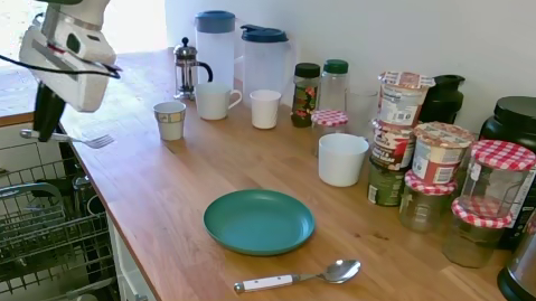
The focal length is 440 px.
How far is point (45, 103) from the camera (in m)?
0.75
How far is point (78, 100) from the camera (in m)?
0.67
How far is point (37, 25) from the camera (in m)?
0.72
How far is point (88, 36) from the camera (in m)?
0.66
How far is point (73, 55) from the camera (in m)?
0.66
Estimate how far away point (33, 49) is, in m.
0.73
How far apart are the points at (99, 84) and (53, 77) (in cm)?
9.0
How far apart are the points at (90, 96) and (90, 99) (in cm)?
0.4
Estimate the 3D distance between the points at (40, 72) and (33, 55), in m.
0.04
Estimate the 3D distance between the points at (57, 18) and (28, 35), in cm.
11.8
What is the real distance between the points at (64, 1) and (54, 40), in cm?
8.0
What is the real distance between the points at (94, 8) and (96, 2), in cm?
0.9
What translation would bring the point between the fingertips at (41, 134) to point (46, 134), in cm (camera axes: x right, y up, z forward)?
1.1, -0.1, -0.7
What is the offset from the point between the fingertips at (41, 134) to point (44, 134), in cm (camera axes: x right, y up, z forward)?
0.8, -0.2, -1.0
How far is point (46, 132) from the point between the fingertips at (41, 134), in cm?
1.7
